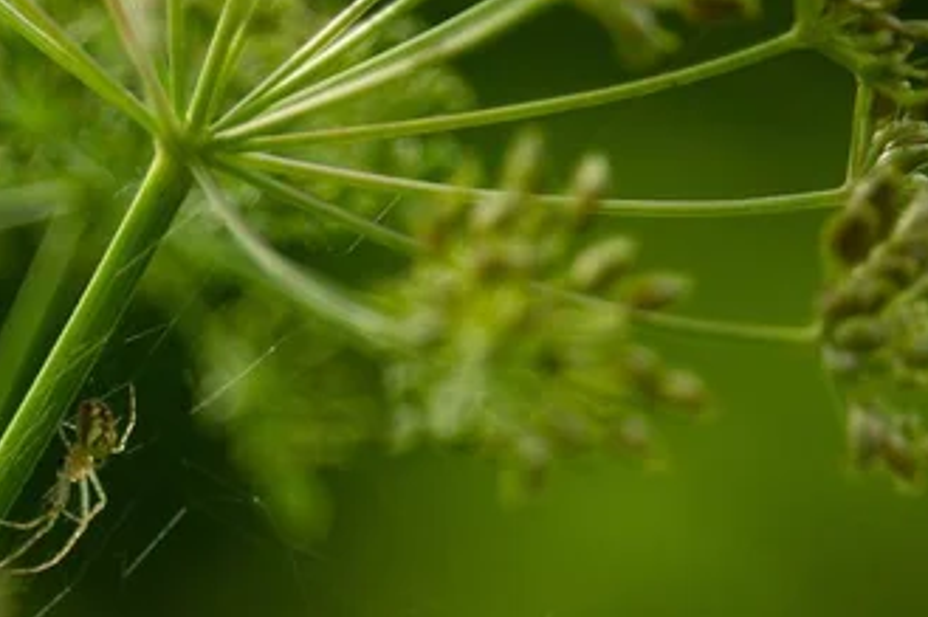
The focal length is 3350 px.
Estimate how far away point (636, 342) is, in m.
0.184
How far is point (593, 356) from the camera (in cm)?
17.9
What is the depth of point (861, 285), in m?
0.184
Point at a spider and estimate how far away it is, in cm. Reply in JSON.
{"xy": [74, 477], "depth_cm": 23.2}
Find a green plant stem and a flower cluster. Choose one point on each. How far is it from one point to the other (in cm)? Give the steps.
Green plant stem: at (548, 198), depth: about 19.1 cm
Flower cluster: at (892, 305), depth: about 18.4 cm
Offset across the image: about 1.9 cm
Depth offset = 19.1 - 18.4 = 0.7 cm
Total distance = sqrt(offset across the image^2 + depth offset^2) = sqrt(1.9^2 + 0.7^2) = 2.0 cm
